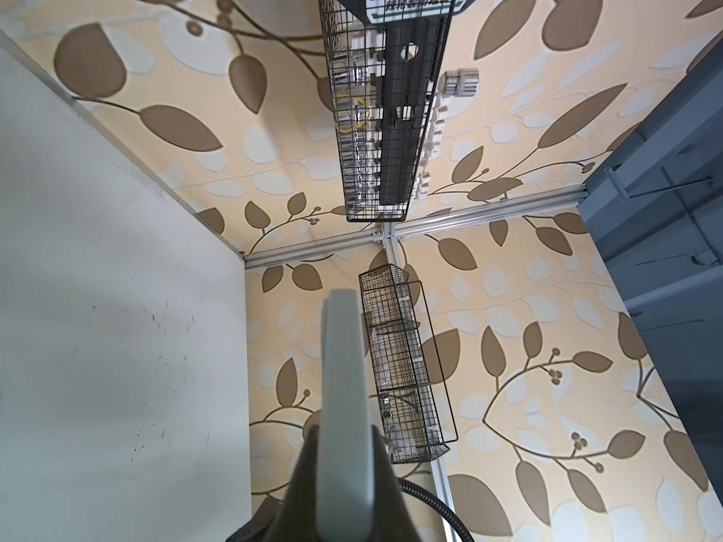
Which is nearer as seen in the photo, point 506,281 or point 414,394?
point 414,394

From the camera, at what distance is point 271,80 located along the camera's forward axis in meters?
0.418

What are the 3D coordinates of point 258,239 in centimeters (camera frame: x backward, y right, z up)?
(-78.6, -27.6, 7.9)

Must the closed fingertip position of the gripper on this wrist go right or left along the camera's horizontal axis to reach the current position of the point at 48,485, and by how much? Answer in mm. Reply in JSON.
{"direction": "left", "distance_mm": 282}

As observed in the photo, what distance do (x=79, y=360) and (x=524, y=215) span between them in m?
0.970

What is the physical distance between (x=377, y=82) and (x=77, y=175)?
0.370 metres

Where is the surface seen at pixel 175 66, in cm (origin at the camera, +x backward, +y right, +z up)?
(-37.3, -23.9, 24.5)

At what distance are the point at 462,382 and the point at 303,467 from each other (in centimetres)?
73.5

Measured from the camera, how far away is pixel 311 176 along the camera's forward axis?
612 mm

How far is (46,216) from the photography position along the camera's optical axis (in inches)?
11.81

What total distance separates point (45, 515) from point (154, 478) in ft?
0.451

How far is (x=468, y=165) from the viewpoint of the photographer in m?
0.681

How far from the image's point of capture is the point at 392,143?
334mm

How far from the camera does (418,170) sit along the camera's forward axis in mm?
378

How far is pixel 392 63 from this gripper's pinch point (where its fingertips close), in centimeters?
27.3

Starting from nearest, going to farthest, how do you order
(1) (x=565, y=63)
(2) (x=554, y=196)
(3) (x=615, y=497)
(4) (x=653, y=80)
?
(1) (x=565, y=63), (4) (x=653, y=80), (3) (x=615, y=497), (2) (x=554, y=196)

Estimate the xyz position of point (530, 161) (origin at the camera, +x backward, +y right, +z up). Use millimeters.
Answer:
(-705, 378, 232)

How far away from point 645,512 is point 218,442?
84.5 centimetres

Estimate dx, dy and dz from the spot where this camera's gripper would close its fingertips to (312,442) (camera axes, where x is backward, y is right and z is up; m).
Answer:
(0.012, -0.007, 0.007)

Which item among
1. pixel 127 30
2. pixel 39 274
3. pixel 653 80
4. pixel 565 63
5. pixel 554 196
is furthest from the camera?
pixel 554 196

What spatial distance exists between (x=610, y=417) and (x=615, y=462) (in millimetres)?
82

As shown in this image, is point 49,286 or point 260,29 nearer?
point 49,286

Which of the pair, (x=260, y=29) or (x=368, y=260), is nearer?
(x=260, y=29)

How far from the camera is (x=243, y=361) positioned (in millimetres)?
697

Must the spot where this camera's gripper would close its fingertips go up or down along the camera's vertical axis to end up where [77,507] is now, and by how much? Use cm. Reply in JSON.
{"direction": "down", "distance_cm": 16.8}

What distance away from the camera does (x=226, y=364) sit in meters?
0.619

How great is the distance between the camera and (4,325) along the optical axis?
0.813ft
